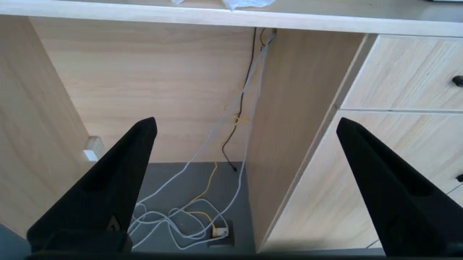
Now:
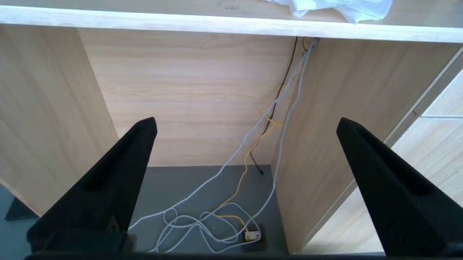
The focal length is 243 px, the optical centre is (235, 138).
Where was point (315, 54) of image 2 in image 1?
[272, 49]
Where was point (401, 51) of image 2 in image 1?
[327, 43]
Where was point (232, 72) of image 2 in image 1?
[194, 67]
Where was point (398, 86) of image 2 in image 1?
[325, 78]
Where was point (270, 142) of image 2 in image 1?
[241, 139]
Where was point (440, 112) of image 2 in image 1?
[359, 104]
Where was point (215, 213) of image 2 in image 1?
[184, 209]
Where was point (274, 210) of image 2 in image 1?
[243, 206]
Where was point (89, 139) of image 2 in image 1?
[48, 134]
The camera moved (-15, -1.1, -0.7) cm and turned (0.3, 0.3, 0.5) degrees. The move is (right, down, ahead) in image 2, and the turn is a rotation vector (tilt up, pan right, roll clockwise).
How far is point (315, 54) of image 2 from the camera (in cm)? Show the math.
Same point in image 1: (272, 49)
Lens distortion: small
With the camera's turn undone = (272, 49) rotated by (-0.3, -0.3, -0.5) degrees = (270, 50)
Parallax in x = 270 − 315 = -45 px
Pixels from centre = 270 − 235 = 35 px
Depth = (focal length × move right − pixels from centre × move ahead) / parallax = (243 × (-15) − 35 × (-0.7)) / (-45) = (-3645 − (-24.5)) / (-45) = -3620.5 / (-45) = 80.5 cm
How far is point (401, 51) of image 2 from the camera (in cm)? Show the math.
Same point in image 1: (327, 43)
Lens distortion: small
With the camera's turn undone = (327, 43) rotated by (-0.3, -0.3, -0.5) degrees = (325, 44)
Parallax in x = 325 − 401 = -76 px
Pixels from centre = 325 − 235 = 90 px
Depth = (focal length × move right − pixels from centre × move ahead) / parallax = (243 × (-15) − 90 × (-0.7)) / (-76) = (-3645 − (-63)) / (-76) = -3582 / (-76) = 47.1 cm
